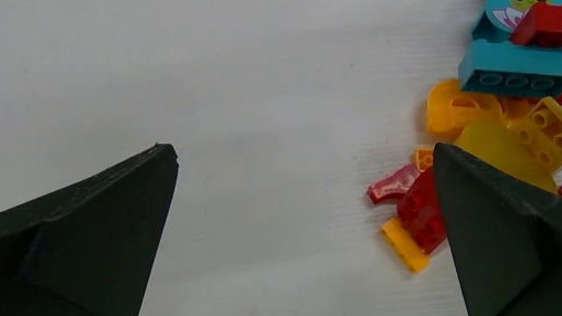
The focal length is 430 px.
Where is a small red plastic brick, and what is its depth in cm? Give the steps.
Pixel: (549, 27)
Edges: (549, 46), (552, 5)
Size in the image = sqrt((552 - 549)^2 + (46 - 5)^2) = 41 px
True size ≈ 2.4 cm
Depth = focal length * true size / size in the image = 430 * 2.4 / 41 = 25.2 cm
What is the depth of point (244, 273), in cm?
25.4
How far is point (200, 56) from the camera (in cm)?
31.5
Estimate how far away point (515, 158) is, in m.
0.240
